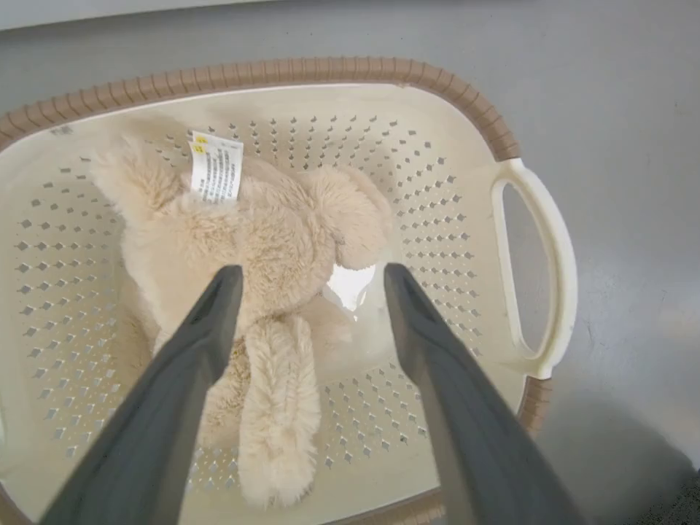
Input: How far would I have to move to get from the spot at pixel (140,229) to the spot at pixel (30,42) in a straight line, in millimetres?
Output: 261 mm
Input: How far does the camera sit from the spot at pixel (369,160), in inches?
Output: 10.4 in
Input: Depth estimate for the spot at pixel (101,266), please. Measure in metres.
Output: 0.249 m
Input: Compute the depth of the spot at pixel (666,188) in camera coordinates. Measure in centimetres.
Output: 40.1 cm
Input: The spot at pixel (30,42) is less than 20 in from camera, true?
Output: yes
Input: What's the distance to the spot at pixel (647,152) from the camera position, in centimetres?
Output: 39.5 cm
